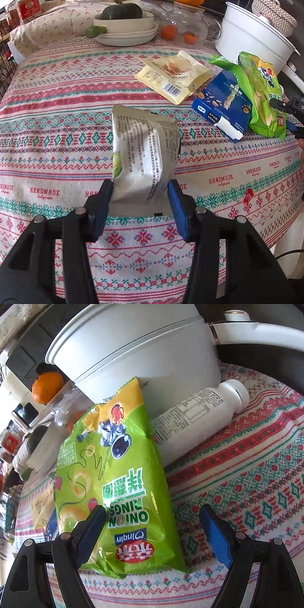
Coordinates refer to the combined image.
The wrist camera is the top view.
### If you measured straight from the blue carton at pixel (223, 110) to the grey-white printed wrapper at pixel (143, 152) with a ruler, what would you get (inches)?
5.5 in or so.

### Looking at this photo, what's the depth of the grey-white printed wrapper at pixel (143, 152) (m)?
Approximately 0.116 m.

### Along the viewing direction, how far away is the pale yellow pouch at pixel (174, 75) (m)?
I'd estimate 0.199 m.

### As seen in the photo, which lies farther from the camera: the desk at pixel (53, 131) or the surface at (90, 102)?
The surface at (90, 102), by depth.

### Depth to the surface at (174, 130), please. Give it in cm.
12.8 cm.

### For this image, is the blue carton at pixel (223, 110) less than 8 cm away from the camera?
No

